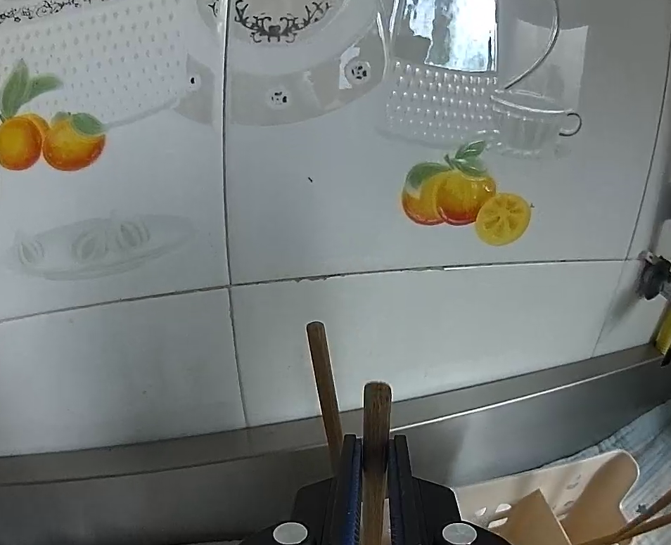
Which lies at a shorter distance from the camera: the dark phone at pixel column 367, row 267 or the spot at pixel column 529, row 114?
I don't see any dark phone in this image.

Checking: how far is the spot at pixel column 375, row 330 from the spot at pixel column 510, row 246? Answer in centimeters.
Best guess: 11.1 cm.

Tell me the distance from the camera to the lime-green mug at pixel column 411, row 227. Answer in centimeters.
The camera can't see the lime-green mug from here.

